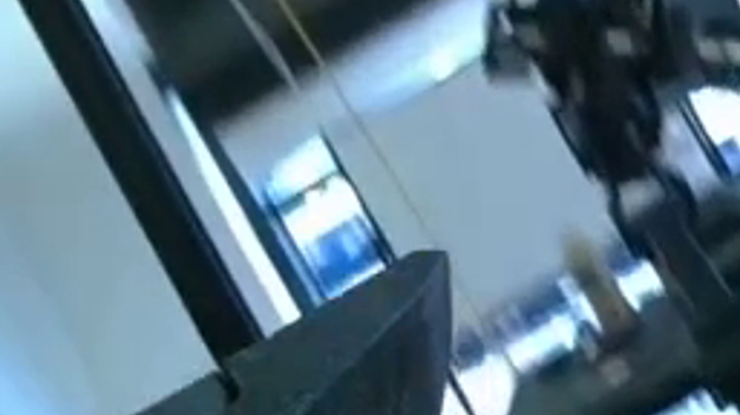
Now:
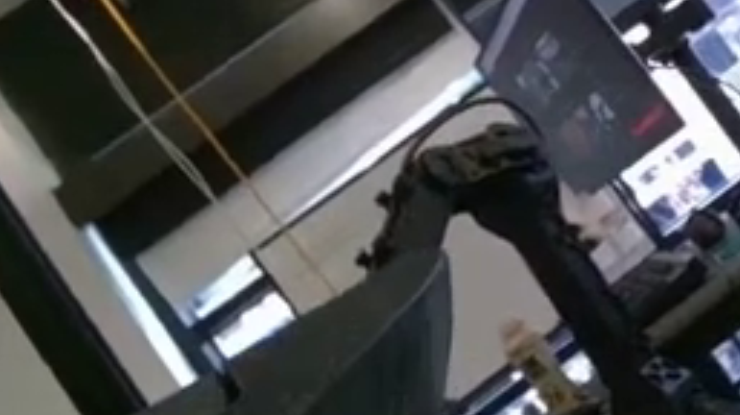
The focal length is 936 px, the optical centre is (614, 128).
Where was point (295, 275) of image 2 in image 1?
[366, 167]
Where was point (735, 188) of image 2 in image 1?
out of view
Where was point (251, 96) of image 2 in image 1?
out of view
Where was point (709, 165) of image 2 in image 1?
out of view
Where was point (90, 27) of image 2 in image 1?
out of view
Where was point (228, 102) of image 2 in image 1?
out of view
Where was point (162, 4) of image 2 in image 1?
out of view
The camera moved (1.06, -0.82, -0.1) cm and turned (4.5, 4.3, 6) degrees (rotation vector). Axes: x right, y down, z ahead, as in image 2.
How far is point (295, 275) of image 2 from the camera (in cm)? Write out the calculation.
Same point in image 1: (366, 167)
Lens distortion: small
Without the rotation = (366, 167) rotated by (-4.5, -4.3, -6) degrees = (297, 273)
Disparity in x = 297 - 295 = 2 px, too small to triangulate
Estimated depth ≈ 346.9 cm
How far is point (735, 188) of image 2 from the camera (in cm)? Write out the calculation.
Same point in image 1: out of view, so can't triangulate
Estimated depth ≈ 163.5 cm
